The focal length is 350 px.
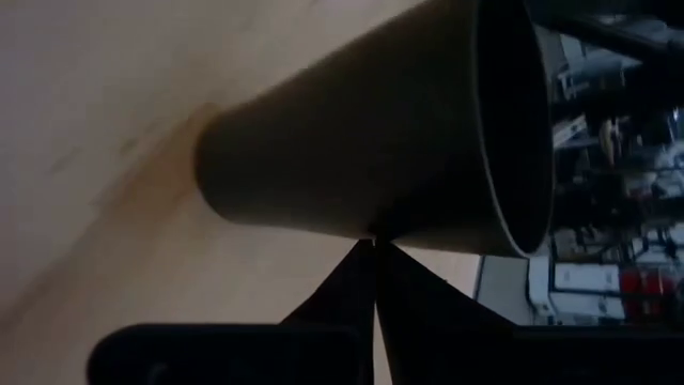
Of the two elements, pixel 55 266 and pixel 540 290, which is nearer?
pixel 55 266

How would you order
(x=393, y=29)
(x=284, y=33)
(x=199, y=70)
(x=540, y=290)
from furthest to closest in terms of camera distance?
(x=540, y=290)
(x=284, y=33)
(x=199, y=70)
(x=393, y=29)

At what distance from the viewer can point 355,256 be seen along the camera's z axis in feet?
0.288

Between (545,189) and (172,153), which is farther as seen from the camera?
(172,153)

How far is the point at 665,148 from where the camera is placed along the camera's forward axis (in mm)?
3714

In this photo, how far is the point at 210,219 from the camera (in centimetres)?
15.8

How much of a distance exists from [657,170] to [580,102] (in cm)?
428.6

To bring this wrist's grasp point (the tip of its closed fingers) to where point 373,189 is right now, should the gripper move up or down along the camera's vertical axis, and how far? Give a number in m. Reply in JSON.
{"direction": "up", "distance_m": 0.021}

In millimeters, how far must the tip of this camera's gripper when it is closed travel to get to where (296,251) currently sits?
95

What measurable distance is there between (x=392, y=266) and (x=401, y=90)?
41 mm

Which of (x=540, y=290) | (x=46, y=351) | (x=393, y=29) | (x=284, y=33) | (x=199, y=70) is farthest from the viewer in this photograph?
(x=540, y=290)

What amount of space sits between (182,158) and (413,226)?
0.109 metres

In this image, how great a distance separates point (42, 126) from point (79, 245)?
4.2 centimetres

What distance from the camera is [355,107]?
8.8 centimetres

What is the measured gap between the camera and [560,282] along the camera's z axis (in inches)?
127.84

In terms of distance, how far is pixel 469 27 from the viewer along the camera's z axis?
7.1 cm

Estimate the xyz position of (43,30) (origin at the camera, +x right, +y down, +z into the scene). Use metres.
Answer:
(-0.104, -0.057, 0.119)

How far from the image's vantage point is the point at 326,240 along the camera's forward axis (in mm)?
216

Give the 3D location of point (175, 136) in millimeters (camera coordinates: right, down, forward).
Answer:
(-73, -26, 150)

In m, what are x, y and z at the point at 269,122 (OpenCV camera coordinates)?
(-0.025, -0.025, 0.116)

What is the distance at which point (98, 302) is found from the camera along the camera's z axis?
122 millimetres

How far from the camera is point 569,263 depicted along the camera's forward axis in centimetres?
321.2

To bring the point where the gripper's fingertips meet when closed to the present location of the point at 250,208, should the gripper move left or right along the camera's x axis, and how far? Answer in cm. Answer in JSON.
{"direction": "left", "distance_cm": 4.7}

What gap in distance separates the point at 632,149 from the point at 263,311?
498.4cm

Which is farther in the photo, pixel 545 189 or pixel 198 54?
pixel 198 54

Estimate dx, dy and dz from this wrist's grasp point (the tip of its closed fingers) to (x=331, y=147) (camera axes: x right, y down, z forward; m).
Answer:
(-0.014, -0.032, -0.014)
